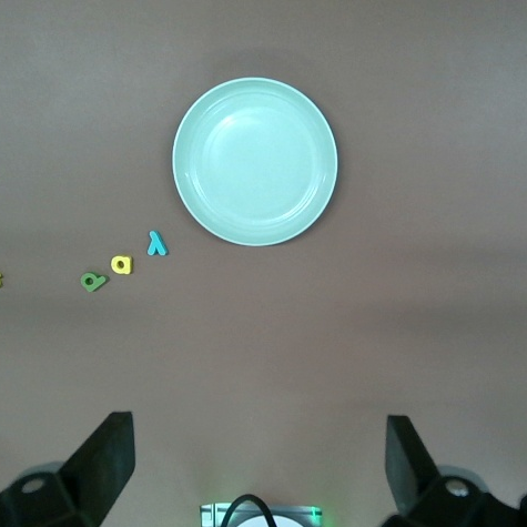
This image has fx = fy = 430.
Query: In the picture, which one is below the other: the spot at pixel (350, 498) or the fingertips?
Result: the spot at pixel (350, 498)
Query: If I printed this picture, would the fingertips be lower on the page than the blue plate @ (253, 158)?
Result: yes
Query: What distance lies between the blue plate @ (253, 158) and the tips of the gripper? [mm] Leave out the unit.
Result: 419
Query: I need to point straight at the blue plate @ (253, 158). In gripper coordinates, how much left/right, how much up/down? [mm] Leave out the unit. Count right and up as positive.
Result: [-34, 152]
